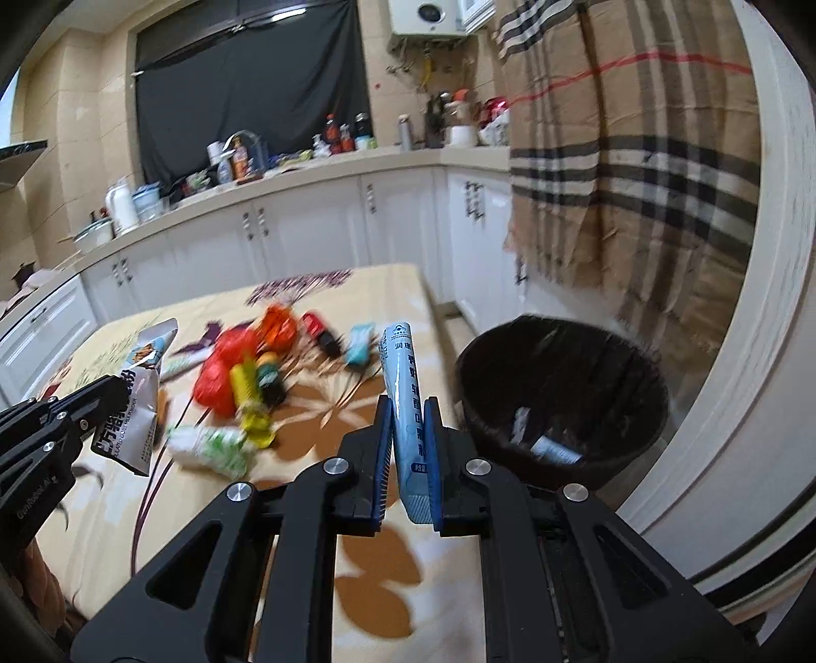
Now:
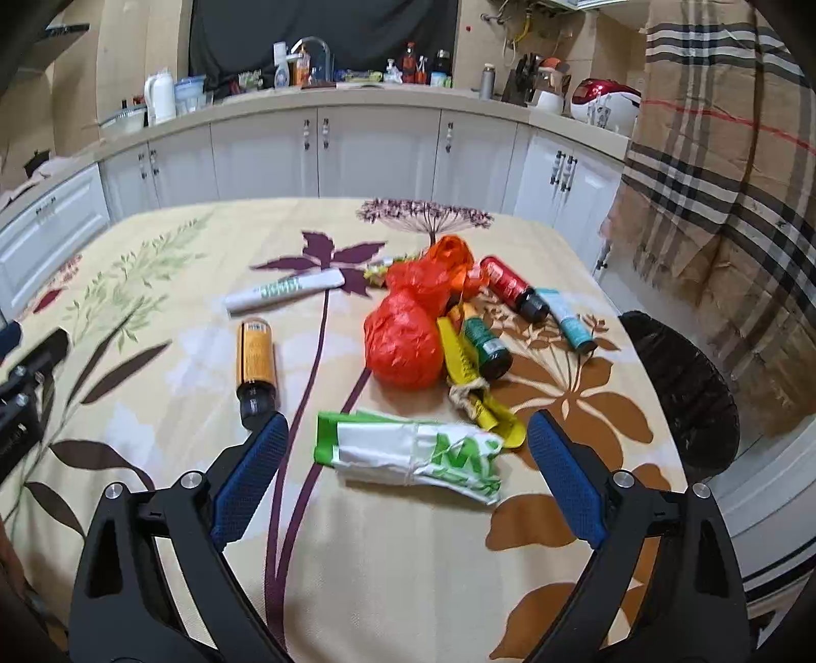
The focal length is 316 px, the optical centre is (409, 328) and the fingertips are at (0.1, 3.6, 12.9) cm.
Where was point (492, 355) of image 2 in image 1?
[263, 385]
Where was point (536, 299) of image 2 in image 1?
[328, 336]
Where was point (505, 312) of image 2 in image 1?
[313, 353]
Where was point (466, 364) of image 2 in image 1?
[248, 394]
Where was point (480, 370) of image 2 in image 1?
[260, 397]
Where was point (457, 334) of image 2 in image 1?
[249, 375]
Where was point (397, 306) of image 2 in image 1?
[208, 363]
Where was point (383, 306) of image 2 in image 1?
[204, 365]
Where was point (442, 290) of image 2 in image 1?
[240, 346]
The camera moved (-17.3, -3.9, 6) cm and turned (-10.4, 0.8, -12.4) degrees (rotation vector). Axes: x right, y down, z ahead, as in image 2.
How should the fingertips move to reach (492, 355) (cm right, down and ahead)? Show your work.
Match in image 1: (263, 385)
Lens distortion: too large to triangulate
Estimated depth ≈ 17.7 cm
Right of the camera ≈ 4.8 cm
Down from the camera ≈ 1.5 cm
From the fingertips = (right, down, depth) − fingertips = (4.8, 1.5, 17.7) − (0.1, 3.6, 12.9) = (4.7, -2.1, 4.8) cm
Between the fingers? no
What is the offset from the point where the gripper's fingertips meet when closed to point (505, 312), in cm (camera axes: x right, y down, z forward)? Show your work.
Match in image 1: (313, 353)
Lens distortion: small
With the camera's turn undone = (313, 353) rotated by (10.4, -0.8, 12.4) degrees = (310, 274)
Disparity in x = 310 − 505 = -195 px
Pixels from centre = 310 − 409 = -99 px
Depth = (focal length × move right − pixels from centre × move ahead) / disparity = (316 × (-17.3) − (-99) × 6) / (-195) = (-5466.8 − (-594)) / (-195) = -4872.8 / (-195) = 25.0 cm
Right of the camera ≈ 7.9 cm
Down from the camera ≈ -1.4 cm
From the fingertips = (right, down, depth) − fingertips = (7.9, -1.4, 25.0) − (0.1, 3.6, 12.9) = (7.8, -5.0, 12.1) cm
Between the fingers? no
